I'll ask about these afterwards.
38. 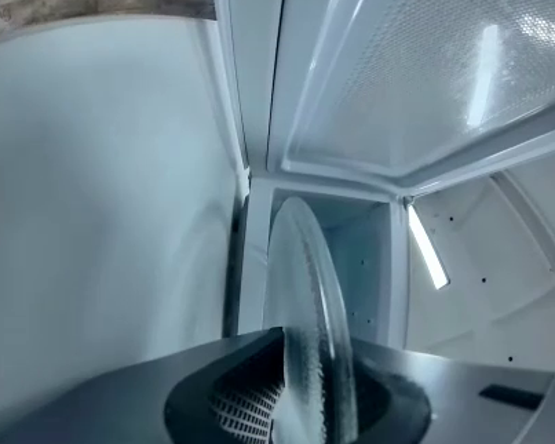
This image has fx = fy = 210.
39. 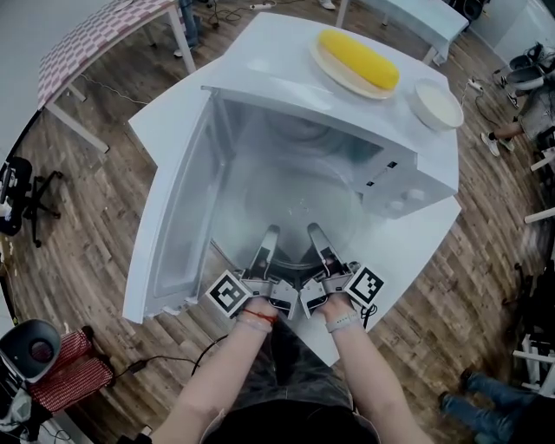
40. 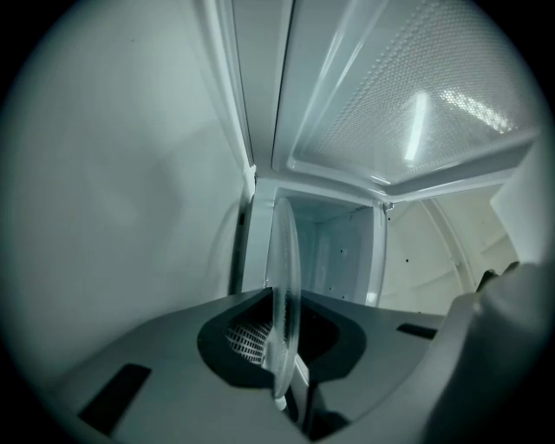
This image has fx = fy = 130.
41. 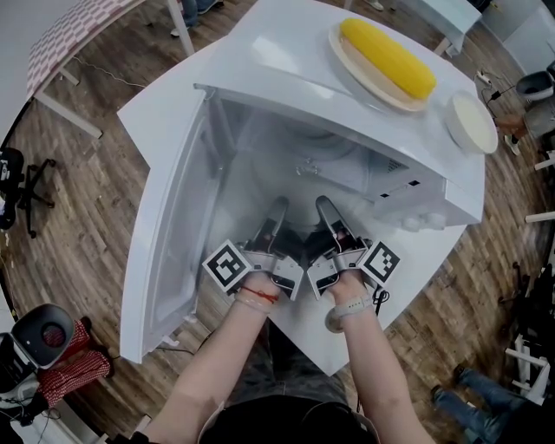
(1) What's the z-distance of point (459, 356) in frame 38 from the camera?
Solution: Close to 192.5 centimeters.
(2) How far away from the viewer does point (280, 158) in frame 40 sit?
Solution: It's 12.4 centimeters away.
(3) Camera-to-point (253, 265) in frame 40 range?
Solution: That's 15.9 centimeters.
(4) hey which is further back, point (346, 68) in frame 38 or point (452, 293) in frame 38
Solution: Point (452, 293) in frame 38 is deeper.
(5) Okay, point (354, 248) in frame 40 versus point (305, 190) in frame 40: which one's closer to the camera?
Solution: Closer: point (305, 190) in frame 40
